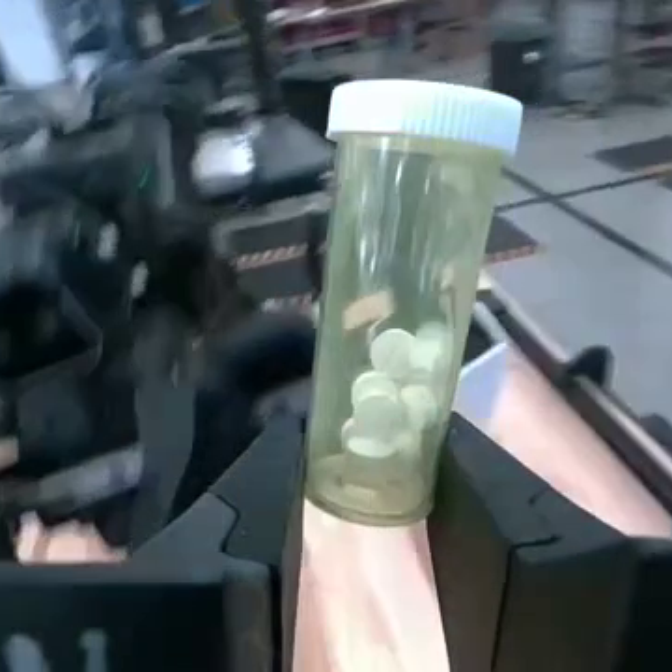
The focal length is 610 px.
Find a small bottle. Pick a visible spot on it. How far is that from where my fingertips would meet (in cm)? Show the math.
Where the fingertips would meet: pixel (350, 442), depth: about 10.9 cm
Small bottle: pixel (424, 133), depth: about 7.8 cm
Forward = object depth - fingertip depth = 7.8 - 10.9 = -3.1 cm
Right of the fingertips: about 0.7 cm
Down from the fingertips: about -4.5 cm
Total distance = sqrt(forward^2 + right^2 + down^2) = sqrt((-3.1)^2 + 0.7^2 + (-4.5)^2) = 5.5 cm
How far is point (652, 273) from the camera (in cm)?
261.9
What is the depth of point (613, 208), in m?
3.233
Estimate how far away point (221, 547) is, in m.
0.062
